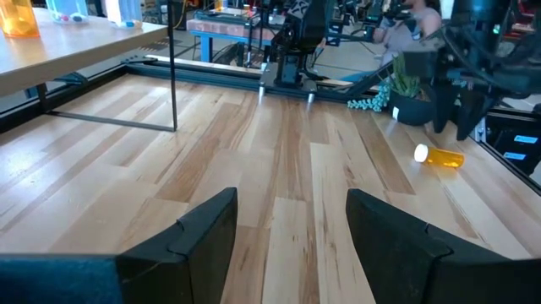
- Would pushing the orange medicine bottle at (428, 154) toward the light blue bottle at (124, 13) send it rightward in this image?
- no
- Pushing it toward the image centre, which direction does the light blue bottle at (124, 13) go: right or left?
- right
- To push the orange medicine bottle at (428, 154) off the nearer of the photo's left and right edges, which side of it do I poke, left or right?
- left
